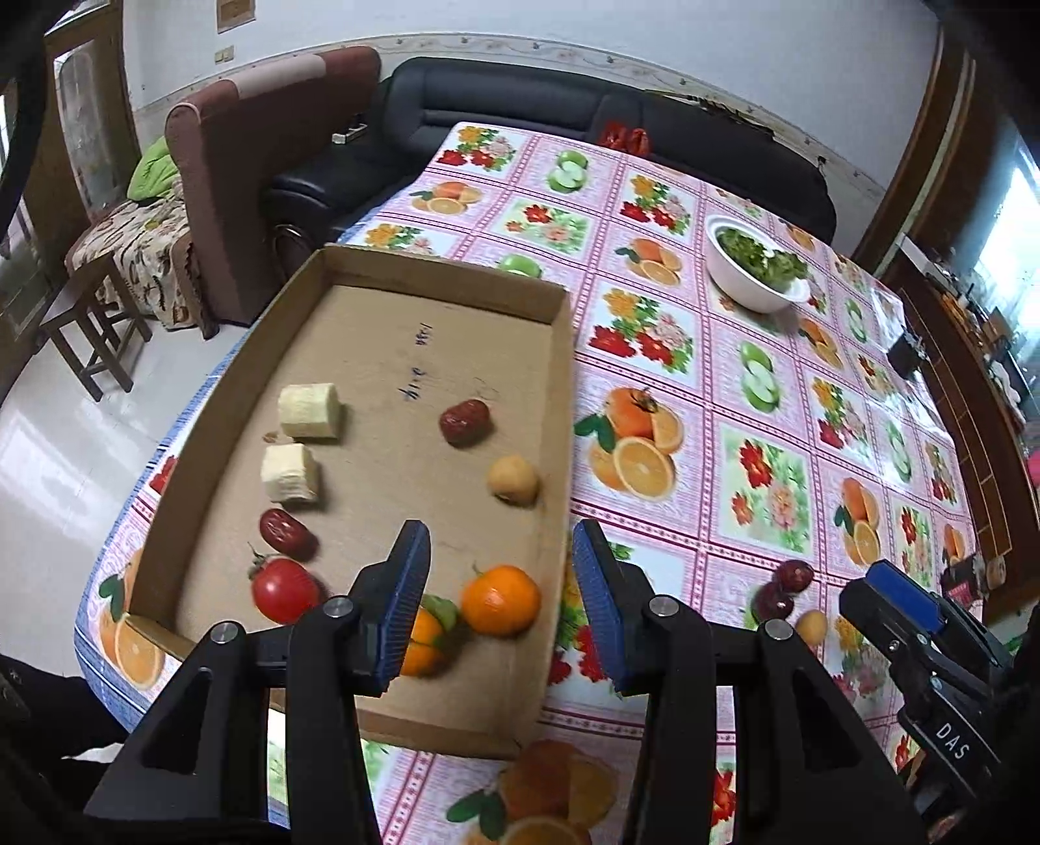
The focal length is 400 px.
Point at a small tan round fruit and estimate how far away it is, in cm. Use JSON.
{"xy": [514, 480], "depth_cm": 21.4}
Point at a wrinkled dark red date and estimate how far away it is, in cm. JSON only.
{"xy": [286, 533], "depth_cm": 18.0}
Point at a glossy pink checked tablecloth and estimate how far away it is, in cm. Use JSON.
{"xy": [767, 403], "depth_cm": 30.6}
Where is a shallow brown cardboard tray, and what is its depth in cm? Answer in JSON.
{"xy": [364, 273], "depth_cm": 30.0}
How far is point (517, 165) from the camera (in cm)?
44.4
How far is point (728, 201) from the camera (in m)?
0.451
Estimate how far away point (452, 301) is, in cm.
31.4
